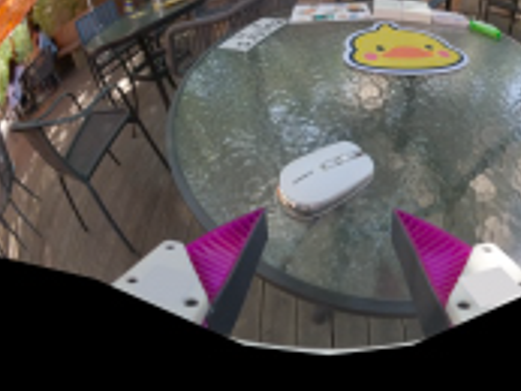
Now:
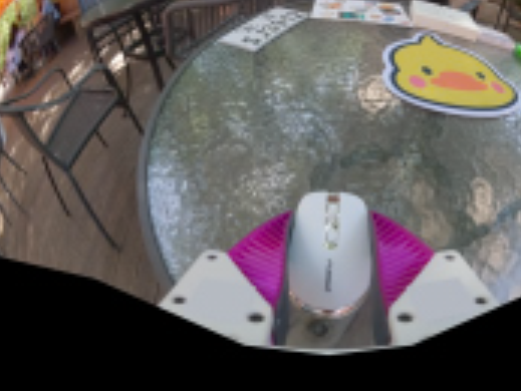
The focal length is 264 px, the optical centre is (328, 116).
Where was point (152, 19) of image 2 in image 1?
[153, 43]
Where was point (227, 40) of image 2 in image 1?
[223, 47]
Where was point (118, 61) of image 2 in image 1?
[125, 85]
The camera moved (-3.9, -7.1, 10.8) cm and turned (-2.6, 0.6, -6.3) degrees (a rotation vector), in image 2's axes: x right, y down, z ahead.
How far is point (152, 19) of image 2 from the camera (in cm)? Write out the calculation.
In image 1: (153, 43)
Lens distortion: too large to triangulate
Depth by eye ~ 135.4 cm
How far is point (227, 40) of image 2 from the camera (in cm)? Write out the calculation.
In image 1: (223, 47)
Lens distortion: too large to triangulate
Depth by eye ~ 41.6 cm
